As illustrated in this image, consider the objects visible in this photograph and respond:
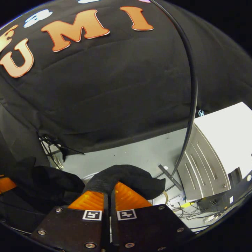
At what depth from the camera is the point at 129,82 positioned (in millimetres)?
743

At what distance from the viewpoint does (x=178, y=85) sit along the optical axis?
827mm

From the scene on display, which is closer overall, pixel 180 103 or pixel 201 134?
pixel 201 134

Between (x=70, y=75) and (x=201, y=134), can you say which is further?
(x=70, y=75)

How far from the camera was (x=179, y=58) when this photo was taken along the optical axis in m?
0.655

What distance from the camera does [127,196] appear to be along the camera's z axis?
9.4cm

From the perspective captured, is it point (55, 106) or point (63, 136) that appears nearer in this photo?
point (55, 106)

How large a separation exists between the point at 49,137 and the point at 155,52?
4.279 feet

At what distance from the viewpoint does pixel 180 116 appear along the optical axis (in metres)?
1.095

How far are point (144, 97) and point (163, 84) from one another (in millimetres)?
211

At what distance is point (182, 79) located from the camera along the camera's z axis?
789mm

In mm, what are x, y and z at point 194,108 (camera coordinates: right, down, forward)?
(216, -61, 298)

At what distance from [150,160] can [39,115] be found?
1.199m

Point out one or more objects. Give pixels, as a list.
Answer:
- ribbed metal panel [204, 164]
- black cable [193, 105]

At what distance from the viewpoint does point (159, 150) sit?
117.4 centimetres

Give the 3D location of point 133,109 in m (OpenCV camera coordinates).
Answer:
(0.063, -0.152, 0.935)

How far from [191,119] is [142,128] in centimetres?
79.9

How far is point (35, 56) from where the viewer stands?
1.343ft
